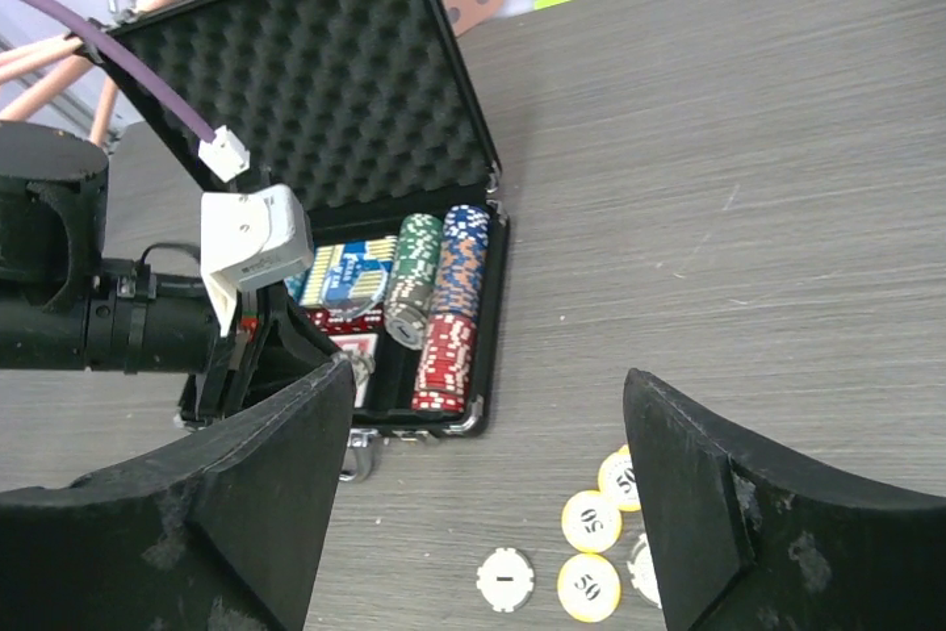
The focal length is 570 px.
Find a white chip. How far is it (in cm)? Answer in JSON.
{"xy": [506, 575], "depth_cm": 37.7}
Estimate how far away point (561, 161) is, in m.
0.533
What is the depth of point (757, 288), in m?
0.411
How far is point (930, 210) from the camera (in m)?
0.393
